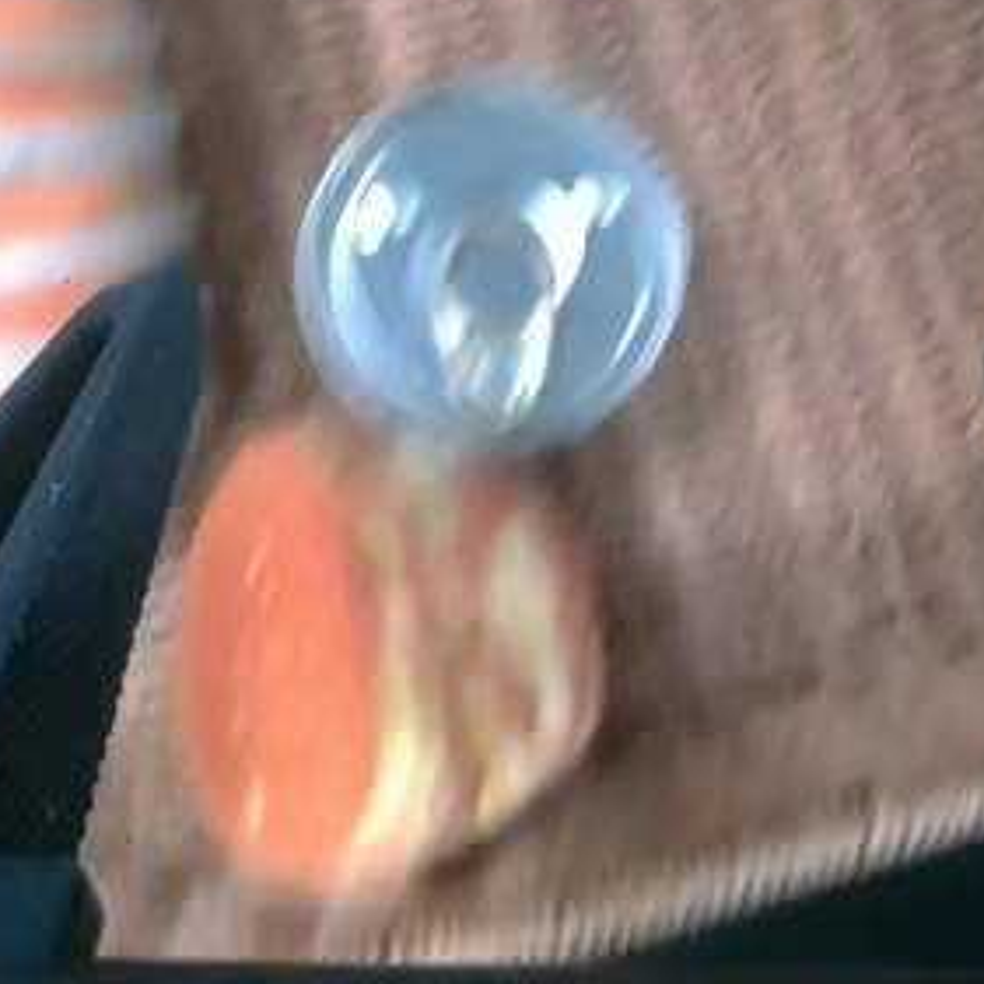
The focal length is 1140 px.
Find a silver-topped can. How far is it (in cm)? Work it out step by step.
Location: (492, 260)
Endpoints: (317, 194), (669, 334)
Size in pixels = √((669 - 317)² + (334 - 194)²) = 379 px
Real size ≈ 6.5 cm
Depth = focal length × real size / size in pixels = 1140 × 6.5 / 379 = 19.6 cm
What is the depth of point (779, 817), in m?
0.180
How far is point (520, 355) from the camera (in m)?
0.191
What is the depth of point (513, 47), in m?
0.247
